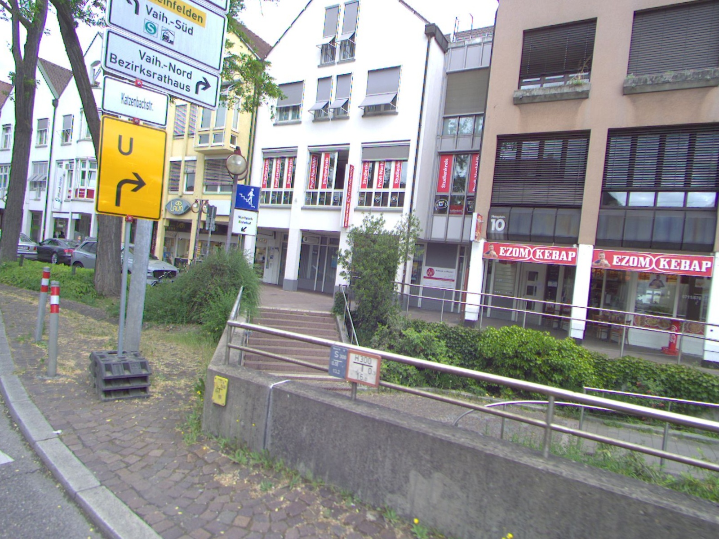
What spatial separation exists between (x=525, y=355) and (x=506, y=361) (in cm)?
51

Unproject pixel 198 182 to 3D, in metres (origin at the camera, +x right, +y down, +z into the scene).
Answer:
(-9.49, -4.93, 26.42)

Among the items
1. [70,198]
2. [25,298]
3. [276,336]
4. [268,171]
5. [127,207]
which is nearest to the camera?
[127,207]

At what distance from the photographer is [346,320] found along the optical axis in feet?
50.2

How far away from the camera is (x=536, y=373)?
36.8 ft

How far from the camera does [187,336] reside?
282 inches

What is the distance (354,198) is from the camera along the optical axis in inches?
815

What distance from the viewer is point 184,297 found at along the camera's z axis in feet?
26.1

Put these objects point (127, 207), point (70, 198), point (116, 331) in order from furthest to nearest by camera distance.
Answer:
point (70, 198)
point (116, 331)
point (127, 207)

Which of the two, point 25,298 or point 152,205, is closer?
point 152,205

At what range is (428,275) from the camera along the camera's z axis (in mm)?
21306

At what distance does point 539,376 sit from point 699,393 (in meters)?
3.28

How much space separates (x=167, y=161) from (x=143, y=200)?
46 cm

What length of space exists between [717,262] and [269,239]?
2107 centimetres

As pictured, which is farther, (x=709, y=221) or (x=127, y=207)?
(x=709, y=221)

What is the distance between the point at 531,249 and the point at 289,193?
512 inches

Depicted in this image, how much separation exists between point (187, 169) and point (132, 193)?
24.5 m

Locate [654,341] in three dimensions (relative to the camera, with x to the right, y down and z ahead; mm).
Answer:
(9651, 2275, 14345)

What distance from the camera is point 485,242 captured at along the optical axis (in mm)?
14913

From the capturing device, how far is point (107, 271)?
429 inches

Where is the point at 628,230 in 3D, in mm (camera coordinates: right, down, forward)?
(7815, -1093, 12820)

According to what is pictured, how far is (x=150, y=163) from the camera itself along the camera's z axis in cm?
449

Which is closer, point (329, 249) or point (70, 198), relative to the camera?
point (329, 249)
